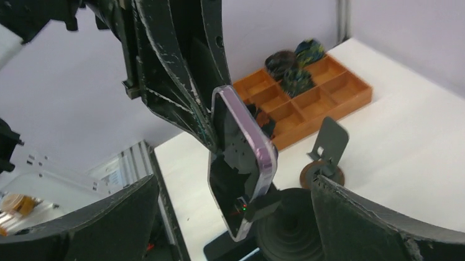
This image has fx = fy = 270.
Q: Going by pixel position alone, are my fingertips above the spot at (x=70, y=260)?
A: yes
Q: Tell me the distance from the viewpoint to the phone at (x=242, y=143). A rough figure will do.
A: 17 cm
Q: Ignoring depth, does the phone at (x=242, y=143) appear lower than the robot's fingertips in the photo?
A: no
